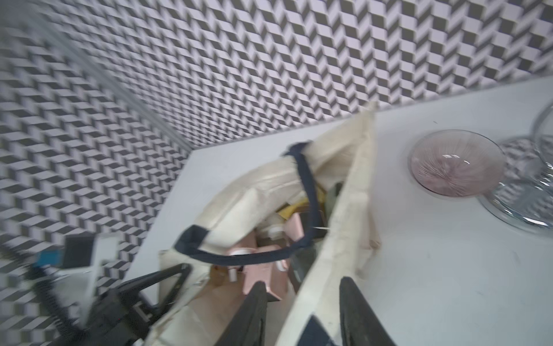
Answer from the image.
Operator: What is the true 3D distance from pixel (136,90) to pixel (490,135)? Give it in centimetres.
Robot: 92.6 centimetres
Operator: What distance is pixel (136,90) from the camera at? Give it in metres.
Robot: 0.641 metres
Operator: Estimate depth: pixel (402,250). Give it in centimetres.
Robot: 30.7 centimetres
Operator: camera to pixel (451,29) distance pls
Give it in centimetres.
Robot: 34.2 centimetres
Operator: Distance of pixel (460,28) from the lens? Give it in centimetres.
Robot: 33.9 centimetres
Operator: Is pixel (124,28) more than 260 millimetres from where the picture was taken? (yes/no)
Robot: yes
